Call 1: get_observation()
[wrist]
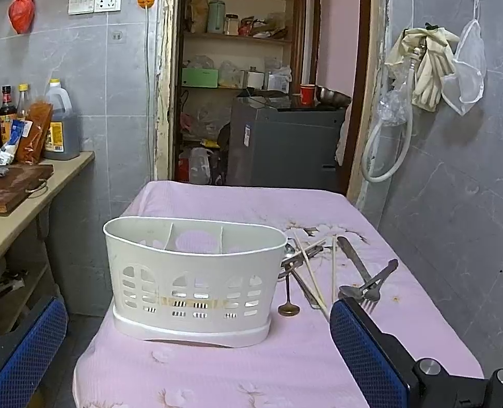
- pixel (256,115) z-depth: 1.35 m
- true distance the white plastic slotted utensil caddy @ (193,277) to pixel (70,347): 1.09 m
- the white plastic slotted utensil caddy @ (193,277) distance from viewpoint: 0.30 m
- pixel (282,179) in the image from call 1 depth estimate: 1.49 m
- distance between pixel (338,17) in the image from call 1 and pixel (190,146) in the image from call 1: 1.26 m
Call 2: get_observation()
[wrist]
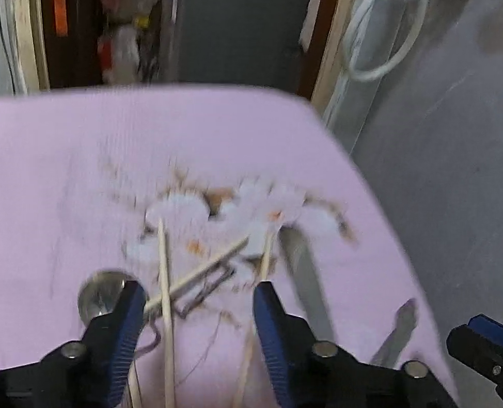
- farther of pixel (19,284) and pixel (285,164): pixel (285,164)
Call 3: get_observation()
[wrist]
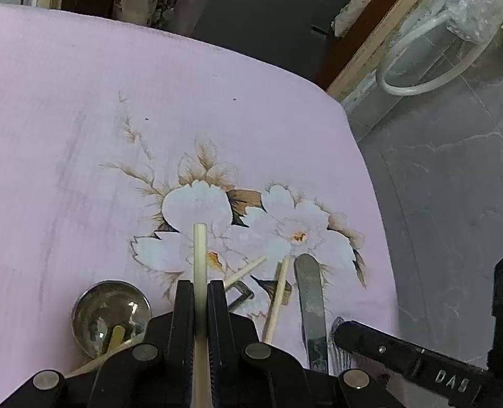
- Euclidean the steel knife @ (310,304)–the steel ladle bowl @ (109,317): 0.14 m
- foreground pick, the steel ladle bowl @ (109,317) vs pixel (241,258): the steel ladle bowl @ (109,317)
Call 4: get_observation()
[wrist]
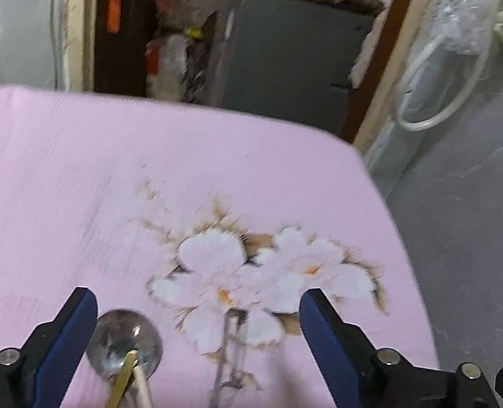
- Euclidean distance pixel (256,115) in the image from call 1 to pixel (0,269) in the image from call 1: 1.17 m
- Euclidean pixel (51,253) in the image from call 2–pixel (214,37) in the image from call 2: 0.92 m
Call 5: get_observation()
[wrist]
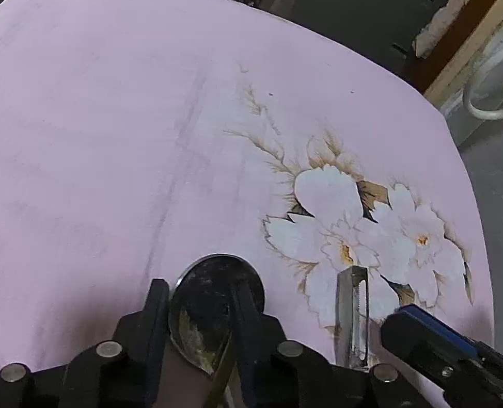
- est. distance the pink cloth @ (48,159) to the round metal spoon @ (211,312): 0.10 m
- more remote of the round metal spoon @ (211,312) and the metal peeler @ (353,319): the metal peeler
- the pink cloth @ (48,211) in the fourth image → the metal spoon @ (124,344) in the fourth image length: 0.13 m
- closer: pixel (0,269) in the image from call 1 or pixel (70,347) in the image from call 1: pixel (0,269) in the image from call 1
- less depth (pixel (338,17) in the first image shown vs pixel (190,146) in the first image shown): pixel (338,17) in the first image shown
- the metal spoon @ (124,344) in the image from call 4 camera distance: 0.15 m
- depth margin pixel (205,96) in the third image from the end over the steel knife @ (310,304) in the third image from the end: 0.06 m
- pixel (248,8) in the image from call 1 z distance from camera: 1.99 m
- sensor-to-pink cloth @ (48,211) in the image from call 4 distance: 0.21 m
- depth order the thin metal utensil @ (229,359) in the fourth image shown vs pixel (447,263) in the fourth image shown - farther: pixel (447,263) in the fourth image shown
